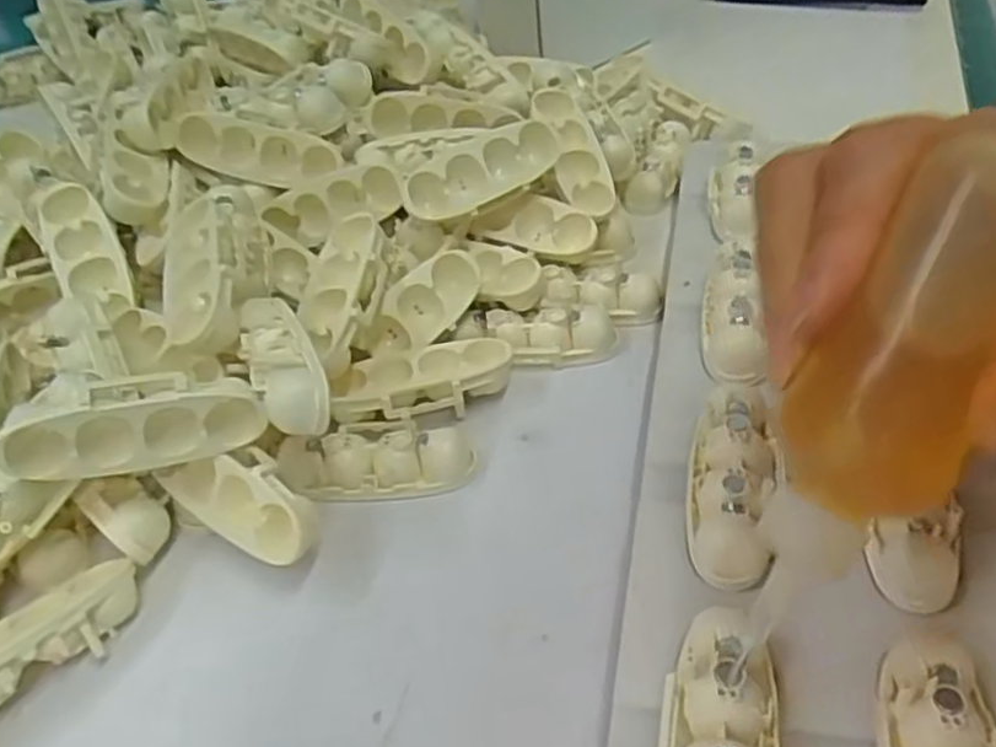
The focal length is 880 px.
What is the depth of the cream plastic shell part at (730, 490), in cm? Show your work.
Edge pixels: (740, 389), (721, 591)
Real span ≈ 5.5 cm
Span in pixels = √((740 − 721)² + (591 − 389)²) = 203 px
Distance from the camera = focal length × real span / span in pixels = 880 × 5.5 / 203 = 23.8 cm
